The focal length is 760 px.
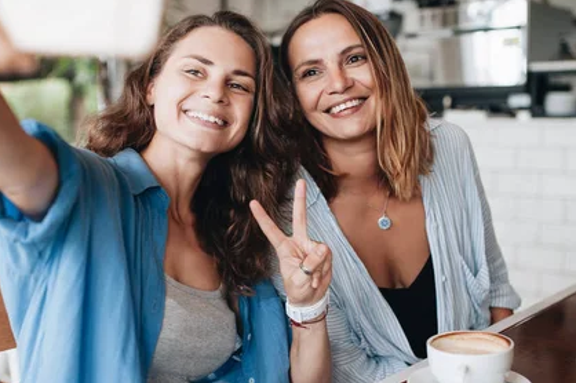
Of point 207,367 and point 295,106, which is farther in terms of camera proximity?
point 295,106

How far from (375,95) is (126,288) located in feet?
2.84

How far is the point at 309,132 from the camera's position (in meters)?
1.84

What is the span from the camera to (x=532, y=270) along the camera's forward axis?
144 inches

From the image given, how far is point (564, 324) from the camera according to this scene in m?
1.39

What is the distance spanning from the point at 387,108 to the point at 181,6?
393cm

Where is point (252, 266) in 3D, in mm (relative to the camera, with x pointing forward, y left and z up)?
(1489, 69, -147)

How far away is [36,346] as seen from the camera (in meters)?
1.13

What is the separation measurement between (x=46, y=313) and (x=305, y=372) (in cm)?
56

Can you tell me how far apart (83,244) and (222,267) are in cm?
42

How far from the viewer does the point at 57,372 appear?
1100 mm

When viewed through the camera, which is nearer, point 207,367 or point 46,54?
point 46,54

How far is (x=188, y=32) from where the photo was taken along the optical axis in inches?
58.4

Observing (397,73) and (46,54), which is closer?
(46,54)

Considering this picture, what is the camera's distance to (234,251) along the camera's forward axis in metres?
1.49

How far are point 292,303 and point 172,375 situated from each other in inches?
9.9

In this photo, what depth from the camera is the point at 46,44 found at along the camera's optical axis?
0.42 meters

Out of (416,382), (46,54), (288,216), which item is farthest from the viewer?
(288,216)

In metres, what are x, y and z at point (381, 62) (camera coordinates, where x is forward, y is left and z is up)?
(1.78, -0.22, 0.30)

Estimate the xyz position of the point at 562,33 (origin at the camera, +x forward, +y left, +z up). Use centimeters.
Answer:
(431, -153, 88)

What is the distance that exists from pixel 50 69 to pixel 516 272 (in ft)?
11.4

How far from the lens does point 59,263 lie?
1106mm

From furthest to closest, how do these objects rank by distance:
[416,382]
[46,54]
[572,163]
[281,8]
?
[281,8] > [572,163] > [416,382] > [46,54]
